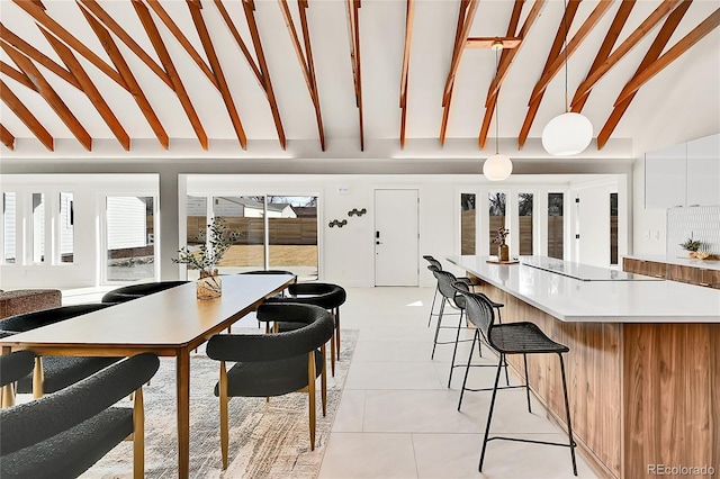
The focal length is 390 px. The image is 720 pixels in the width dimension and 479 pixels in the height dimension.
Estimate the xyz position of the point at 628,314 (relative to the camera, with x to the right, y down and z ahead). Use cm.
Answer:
(116, 32, 167)

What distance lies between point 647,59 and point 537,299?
4.36m

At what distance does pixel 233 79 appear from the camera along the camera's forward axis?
531cm

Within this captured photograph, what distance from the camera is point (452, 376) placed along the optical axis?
3.22m

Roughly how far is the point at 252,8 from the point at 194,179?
13.8 feet

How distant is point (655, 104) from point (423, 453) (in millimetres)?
5764

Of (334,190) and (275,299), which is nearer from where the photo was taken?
(275,299)

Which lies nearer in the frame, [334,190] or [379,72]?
[379,72]

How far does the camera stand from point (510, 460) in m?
2.06

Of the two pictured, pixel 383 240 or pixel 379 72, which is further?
pixel 383 240

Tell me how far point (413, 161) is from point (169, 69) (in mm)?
3621

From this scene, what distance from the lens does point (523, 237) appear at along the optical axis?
27.9 ft

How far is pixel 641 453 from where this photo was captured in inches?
69.4

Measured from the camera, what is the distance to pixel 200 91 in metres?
5.45

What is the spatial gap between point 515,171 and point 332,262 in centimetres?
410

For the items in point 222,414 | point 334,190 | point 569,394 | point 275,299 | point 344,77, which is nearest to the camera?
point 222,414

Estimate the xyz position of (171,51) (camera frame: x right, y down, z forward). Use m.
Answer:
(-2.41, -2.41, 4.96)

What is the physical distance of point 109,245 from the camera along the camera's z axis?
333 inches

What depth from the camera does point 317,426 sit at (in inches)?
94.4

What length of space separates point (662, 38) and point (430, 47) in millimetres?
2634

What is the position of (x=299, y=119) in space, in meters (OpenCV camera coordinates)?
(-0.92, -1.83, 5.92)

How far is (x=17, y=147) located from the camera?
618 centimetres

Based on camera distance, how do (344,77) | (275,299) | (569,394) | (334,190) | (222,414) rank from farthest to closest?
(334,190) → (344,77) → (275,299) → (569,394) → (222,414)
